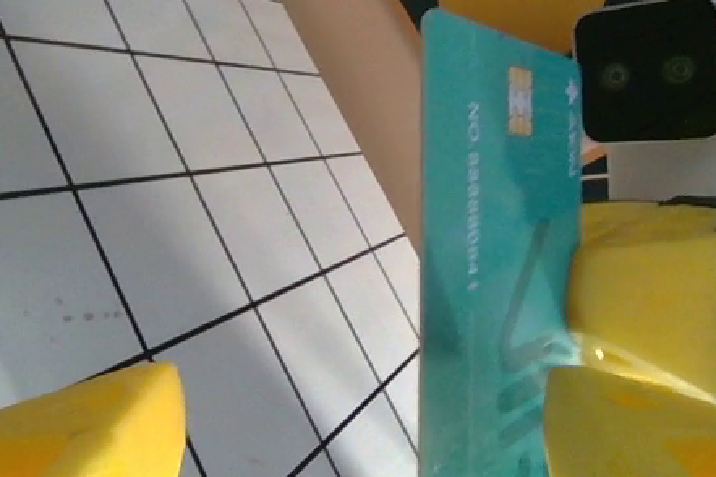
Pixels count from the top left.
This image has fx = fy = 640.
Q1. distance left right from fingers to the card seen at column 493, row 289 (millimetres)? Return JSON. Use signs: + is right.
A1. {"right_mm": 20}

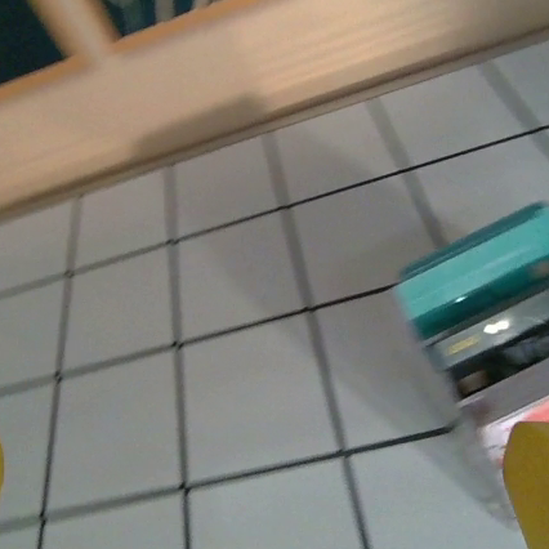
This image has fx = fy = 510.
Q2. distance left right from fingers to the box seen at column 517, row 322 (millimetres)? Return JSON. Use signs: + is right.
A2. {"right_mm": 133}

